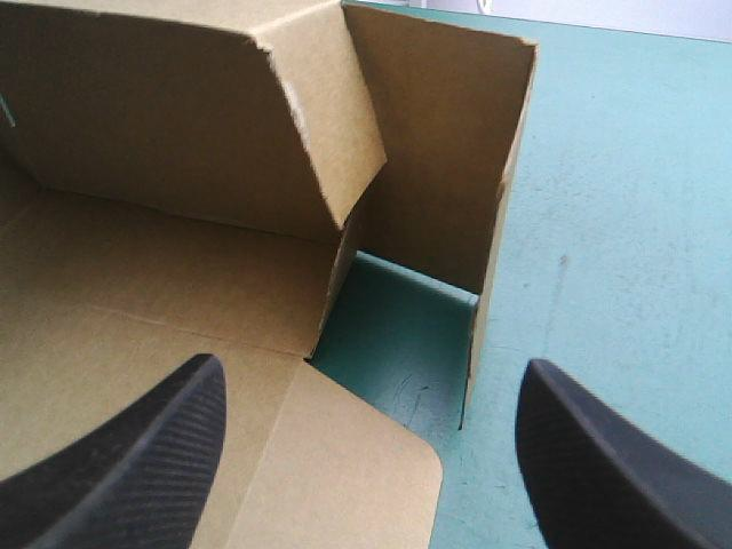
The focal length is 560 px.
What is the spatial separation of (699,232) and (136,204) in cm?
42.3

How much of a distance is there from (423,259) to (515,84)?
0.152 m

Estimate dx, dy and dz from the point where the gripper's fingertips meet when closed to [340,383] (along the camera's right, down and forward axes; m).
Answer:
(-0.016, 0.052, 0.228)

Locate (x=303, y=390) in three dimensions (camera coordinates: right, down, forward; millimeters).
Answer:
(-37, 87, 343)

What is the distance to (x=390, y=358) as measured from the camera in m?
0.361

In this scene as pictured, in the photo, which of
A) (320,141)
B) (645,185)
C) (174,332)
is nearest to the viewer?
(320,141)

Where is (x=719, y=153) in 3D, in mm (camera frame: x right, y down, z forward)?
(300, -79, 482)

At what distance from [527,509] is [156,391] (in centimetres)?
26.0

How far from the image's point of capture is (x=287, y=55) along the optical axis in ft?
0.778

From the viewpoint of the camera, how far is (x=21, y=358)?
1.186ft

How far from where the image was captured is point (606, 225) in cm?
43.1

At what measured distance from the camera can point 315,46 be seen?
0.251 meters

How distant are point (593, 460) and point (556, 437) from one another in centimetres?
1.4

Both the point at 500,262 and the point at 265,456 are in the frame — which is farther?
the point at 500,262

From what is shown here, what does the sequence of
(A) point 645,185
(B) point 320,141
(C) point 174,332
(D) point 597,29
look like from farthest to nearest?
(D) point 597,29
(A) point 645,185
(C) point 174,332
(B) point 320,141

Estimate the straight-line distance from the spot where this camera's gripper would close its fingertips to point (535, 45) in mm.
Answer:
183

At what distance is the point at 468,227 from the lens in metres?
0.340

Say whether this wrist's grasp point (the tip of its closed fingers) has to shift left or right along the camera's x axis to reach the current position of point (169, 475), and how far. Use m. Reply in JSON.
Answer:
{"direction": "left", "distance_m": 0.033}

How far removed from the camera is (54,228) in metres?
0.435

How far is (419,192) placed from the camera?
337mm

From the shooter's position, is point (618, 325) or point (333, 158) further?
point (618, 325)

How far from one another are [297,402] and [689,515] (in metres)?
0.289

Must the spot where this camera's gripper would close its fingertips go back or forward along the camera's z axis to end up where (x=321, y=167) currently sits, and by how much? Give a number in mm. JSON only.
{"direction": "forward", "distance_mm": 151}

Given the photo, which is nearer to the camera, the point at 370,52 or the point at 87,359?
the point at 370,52

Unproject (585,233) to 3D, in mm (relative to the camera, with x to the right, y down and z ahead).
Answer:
(165, -10, 426)

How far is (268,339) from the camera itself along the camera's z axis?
364mm

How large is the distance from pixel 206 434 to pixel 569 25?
2.134ft
